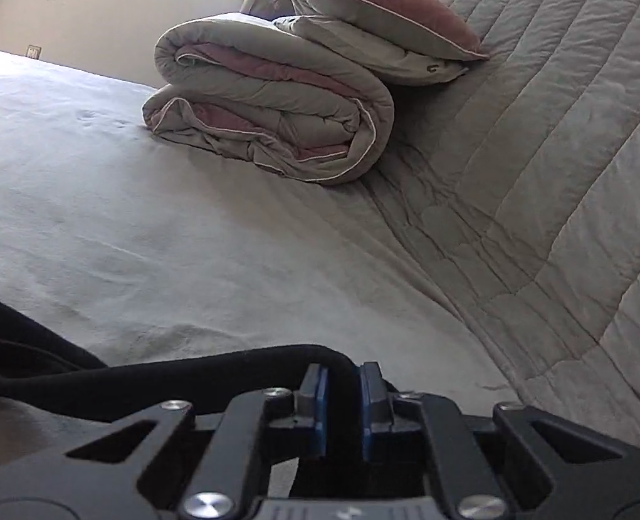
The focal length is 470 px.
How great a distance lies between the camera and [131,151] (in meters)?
0.72

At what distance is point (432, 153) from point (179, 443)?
0.87 meters

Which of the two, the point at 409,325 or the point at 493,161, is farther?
the point at 493,161

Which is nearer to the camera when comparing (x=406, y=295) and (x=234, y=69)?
(x=406, y=295)

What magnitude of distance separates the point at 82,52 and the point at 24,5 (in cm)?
47.0

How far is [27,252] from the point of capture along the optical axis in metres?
0.38

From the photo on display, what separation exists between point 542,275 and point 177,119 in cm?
70.6

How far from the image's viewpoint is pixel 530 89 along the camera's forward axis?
2.285 ft

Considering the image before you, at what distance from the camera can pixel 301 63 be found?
848 mm

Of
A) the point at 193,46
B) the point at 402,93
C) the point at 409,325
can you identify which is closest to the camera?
the point at 409,325

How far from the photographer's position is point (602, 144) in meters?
0.51

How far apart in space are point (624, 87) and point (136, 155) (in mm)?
749

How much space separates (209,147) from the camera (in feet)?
2.85

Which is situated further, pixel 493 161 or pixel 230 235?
pixel 493 161

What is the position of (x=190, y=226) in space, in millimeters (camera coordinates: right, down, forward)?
(-157, -40, 550)

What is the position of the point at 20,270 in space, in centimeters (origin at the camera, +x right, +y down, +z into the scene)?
(-26.1, 1.0, 34.7)

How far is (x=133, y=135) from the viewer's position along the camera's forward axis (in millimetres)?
799

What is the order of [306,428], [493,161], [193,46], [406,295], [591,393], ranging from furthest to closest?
[193,46]
[493,161]
[406,295]
[591,393]
[306,428]

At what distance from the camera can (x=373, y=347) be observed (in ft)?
1.44

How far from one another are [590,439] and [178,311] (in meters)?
0.37

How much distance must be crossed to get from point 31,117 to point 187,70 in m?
0.31

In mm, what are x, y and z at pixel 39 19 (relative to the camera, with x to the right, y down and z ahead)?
(-1491, -1251, 1886)

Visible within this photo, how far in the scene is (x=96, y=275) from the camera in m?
0.39
